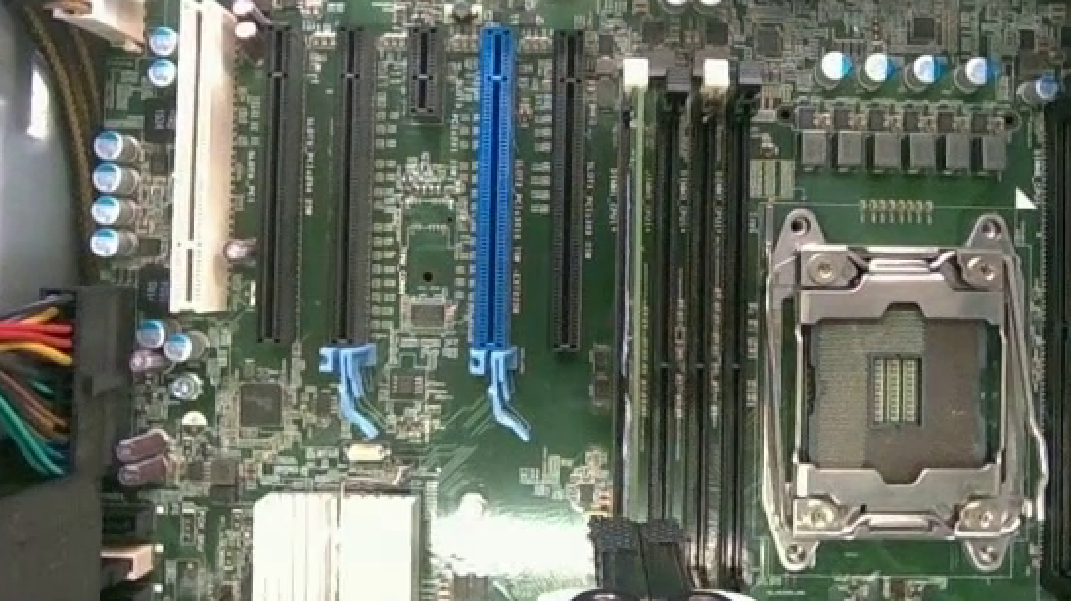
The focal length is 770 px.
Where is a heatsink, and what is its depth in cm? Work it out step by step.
Location: (333, 553)
Edges: (254, 574), (418, 577)
Apparent size = √((418 − 254)² + (577 − 574)²) = 164 px
Real size ≈ 4.5 cm
Distance from the camera = focal length × real size / apparent size = 770 × 4.5 / 164 = 21.1 cm
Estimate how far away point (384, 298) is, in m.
0.223
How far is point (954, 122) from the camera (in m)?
0.226
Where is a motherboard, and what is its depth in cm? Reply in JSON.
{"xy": [568, 214], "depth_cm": 22.2}
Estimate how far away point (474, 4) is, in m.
0.225
